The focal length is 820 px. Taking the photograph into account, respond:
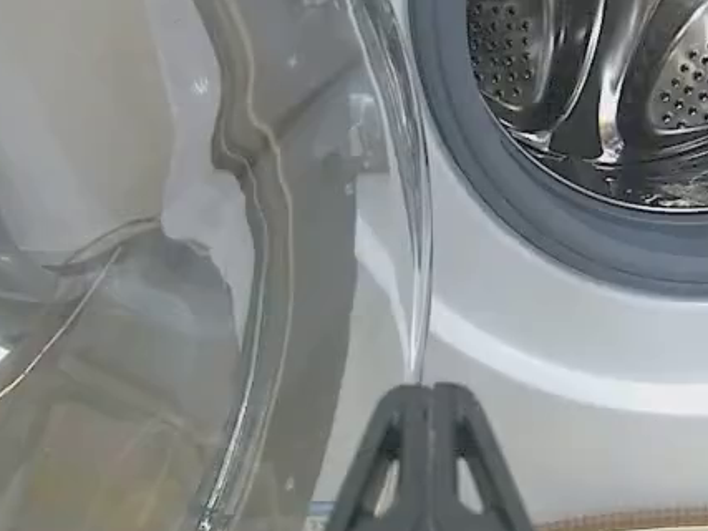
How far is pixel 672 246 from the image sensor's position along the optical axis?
47.8 centimetres

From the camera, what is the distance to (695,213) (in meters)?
0.488

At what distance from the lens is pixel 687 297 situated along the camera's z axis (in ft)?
1.575

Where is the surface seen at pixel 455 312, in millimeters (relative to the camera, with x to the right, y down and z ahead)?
(64, 30, 511)

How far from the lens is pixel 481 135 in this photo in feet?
1.480

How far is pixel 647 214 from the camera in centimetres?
48.9

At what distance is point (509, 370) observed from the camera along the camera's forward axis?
0.511 meters

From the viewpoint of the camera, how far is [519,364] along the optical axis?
1.689ft

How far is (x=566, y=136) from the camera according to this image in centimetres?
82.5

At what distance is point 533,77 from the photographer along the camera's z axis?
2.646 ft
